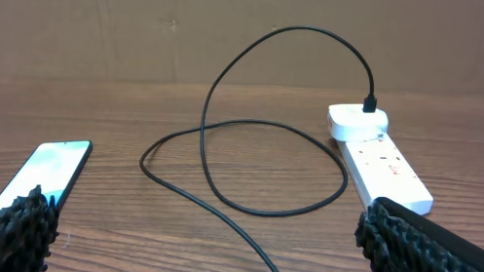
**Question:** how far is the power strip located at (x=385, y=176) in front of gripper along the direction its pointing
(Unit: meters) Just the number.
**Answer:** 0.201

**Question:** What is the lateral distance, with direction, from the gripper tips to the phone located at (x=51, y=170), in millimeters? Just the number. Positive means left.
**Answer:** 207

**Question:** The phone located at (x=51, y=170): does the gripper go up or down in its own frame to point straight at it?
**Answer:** down

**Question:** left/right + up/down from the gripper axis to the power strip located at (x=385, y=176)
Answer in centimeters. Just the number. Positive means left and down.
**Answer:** (-18.0, 14.8)

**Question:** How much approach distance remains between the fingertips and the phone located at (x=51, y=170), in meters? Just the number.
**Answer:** 0.245

